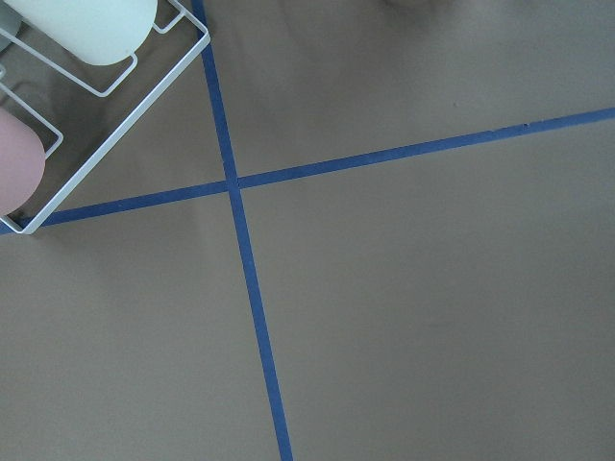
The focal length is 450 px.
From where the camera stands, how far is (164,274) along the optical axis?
1.216ft

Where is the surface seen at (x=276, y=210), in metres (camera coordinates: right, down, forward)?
(-0.027, -0.019, 0.379)

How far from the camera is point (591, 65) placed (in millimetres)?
404

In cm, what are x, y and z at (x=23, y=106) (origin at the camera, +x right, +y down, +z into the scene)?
(-23.0, -10.3, 35.9)

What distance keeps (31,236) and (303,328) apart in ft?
0.773

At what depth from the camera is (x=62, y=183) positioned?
0.368 meters

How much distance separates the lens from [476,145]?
15.50 inches

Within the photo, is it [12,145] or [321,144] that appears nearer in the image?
[12,145]

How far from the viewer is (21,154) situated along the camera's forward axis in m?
0.287

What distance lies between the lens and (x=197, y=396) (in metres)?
0.367

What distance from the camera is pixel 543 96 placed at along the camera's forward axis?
400mm

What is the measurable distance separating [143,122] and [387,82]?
21.2cm

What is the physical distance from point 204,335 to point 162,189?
4.98 inches

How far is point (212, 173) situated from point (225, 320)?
124 mm

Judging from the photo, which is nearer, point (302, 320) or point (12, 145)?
point (12, 145)

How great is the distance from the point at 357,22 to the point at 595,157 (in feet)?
0.801

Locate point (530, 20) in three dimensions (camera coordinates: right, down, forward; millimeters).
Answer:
(202, -193, 403)

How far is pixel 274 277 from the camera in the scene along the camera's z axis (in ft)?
1.235

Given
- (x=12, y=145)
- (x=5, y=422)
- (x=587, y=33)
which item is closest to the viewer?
(x=12, y=145)

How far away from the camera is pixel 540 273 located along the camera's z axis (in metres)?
0.392

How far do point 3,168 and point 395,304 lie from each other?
301mm

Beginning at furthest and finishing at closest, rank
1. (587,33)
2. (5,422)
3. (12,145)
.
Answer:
(587,33) → (5,422) → (12,145)

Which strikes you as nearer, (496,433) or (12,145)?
(12,145)
